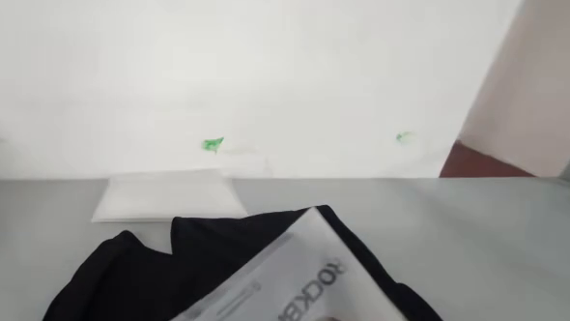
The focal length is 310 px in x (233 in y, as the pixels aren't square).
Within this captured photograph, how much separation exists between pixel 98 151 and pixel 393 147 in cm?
53.5

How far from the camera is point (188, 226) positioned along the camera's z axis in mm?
404

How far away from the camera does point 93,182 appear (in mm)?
500

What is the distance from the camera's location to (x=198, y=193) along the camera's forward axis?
1.656 ft

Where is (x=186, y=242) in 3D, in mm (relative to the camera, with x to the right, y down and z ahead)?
(-123, 132, 390)

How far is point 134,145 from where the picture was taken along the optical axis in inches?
19.67

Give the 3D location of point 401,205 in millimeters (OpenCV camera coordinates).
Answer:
(186, 95, 638)

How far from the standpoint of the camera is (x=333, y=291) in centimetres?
26.2

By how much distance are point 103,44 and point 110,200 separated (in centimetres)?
31.3

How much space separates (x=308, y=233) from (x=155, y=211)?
9.53 inches

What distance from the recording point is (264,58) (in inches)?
18.34

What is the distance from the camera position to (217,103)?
1.631ft

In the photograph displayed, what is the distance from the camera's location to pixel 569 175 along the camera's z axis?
809 millimetres

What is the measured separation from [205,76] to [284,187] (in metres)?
0.299

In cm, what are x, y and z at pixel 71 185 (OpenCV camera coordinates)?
(-37.7, 6.6, 49.2)

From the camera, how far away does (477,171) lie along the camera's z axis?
2457 mm
